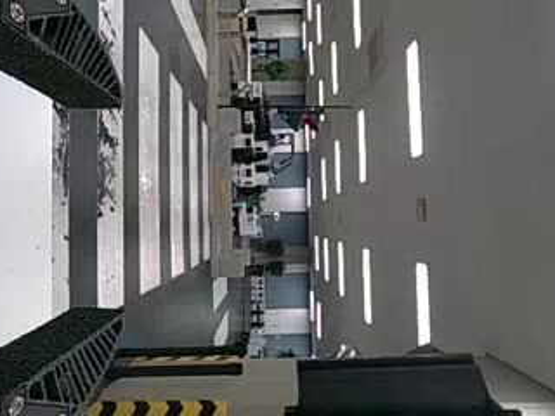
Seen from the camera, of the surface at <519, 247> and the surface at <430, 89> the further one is the surface at <430, 89>.
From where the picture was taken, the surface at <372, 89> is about 5.99 meters away.
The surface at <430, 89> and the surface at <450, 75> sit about 0.39 meters from each other.
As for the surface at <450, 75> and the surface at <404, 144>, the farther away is the surface at <404, 144>.
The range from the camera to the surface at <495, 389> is 2.28 meters.
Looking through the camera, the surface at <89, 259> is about 2.17 meters away.
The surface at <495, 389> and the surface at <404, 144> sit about 2.96 meters from each other.
